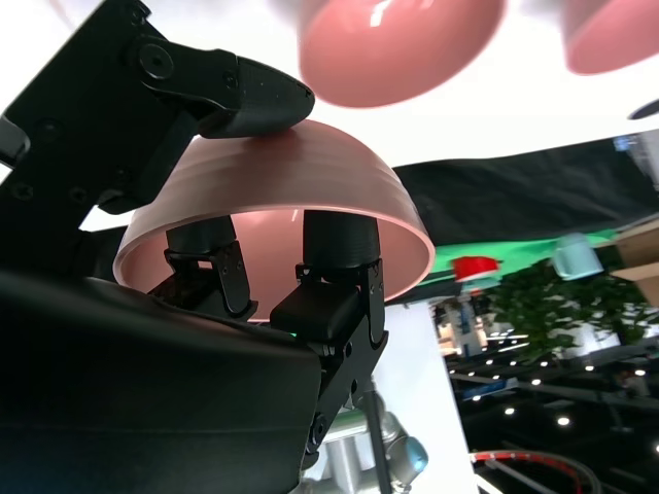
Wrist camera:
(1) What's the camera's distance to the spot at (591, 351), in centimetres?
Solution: Looking through the camera, the spot at (591, 351) is about 421.0 centimetres away.
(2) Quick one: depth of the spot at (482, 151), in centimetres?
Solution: In this image, the depth of the spot at (482, 151) is roughly 55.6 centimetres.
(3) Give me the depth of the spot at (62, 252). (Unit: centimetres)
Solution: Looking through the camera, the spot at (62, 252) is about 6.6 centimetres away.
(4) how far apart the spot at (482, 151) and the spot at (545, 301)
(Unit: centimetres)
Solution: The spot at (545, 301) lies at a distance from the spot at (482, 151) of about 319.4 centimetres.
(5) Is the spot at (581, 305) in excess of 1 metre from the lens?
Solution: yes
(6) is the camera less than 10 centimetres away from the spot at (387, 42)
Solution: no
